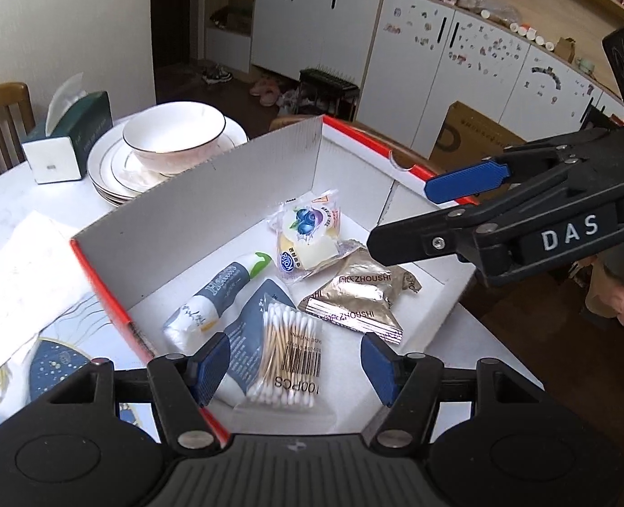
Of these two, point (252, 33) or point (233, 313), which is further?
point (252, 33)

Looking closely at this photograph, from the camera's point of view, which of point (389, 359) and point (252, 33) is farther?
point (252, 33)

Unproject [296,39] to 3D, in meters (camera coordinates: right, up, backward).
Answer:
(-0.086, 1.414, -1.929)

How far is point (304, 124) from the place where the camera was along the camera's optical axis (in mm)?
334

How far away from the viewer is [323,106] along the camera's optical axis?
205.8 centimetres

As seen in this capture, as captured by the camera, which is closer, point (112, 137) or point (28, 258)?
point (28, 258)

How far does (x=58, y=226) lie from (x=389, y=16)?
6.106ft

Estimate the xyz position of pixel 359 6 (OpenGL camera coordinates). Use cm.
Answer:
(28.4, 140.0, -154.5)

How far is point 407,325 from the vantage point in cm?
31.6

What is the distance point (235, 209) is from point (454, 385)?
10.88 inches

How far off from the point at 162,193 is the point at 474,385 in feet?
0.785

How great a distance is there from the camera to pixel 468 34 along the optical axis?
4.211ft

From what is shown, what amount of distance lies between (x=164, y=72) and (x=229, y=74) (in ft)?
1.993

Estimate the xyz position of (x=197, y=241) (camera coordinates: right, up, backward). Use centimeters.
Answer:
(-10.7, 1.2, -30.5)

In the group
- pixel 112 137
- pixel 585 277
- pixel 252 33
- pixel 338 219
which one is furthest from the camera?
pixel 252 33

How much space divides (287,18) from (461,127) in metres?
1.353

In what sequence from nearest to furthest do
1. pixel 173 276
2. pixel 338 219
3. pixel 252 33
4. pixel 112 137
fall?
pixel 173 276 → pixel 338 219 → pixel 112 137 → pixel 252 33

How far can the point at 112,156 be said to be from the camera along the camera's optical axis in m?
0.356

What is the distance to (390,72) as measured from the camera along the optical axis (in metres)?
1.683

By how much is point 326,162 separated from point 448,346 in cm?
23.9

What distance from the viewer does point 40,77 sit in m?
0.714

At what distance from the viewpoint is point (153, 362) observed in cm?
9.2

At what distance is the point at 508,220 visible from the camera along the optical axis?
3.65 inches
